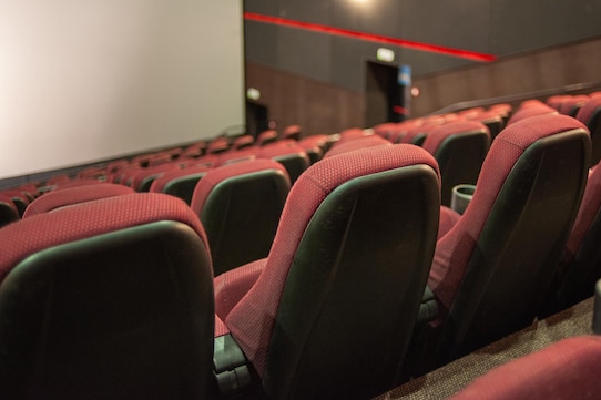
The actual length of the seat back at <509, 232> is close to 0.70 m.
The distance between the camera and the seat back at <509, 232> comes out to 2.57 m.
